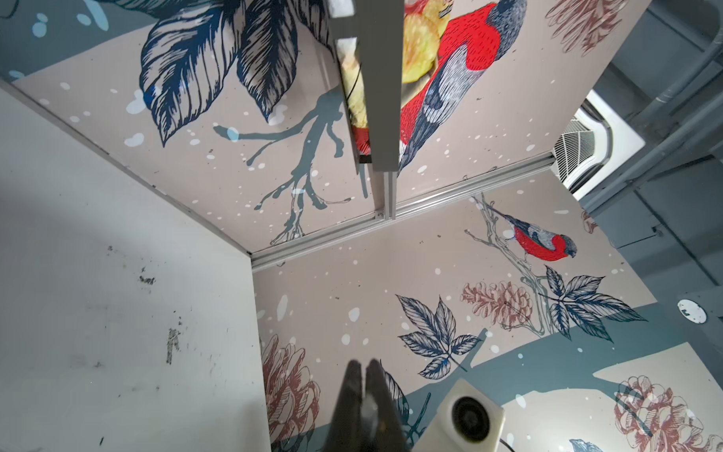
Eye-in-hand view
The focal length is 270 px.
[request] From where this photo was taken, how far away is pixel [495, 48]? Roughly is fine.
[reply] 46 centimeters
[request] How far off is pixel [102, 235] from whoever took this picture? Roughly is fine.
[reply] 32 centimeters
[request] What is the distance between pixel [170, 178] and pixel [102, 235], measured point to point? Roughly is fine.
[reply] 17 centimeters
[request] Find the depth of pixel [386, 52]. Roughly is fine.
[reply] 22 centimeters
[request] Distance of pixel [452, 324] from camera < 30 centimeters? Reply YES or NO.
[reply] NO
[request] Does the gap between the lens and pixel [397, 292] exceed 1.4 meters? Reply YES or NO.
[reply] NO
